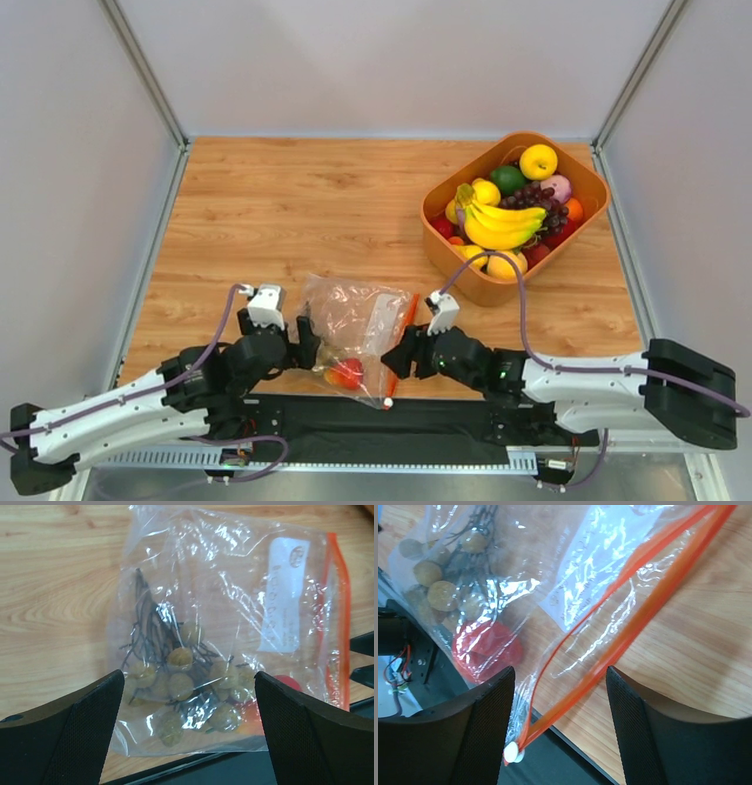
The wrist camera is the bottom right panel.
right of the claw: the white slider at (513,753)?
no

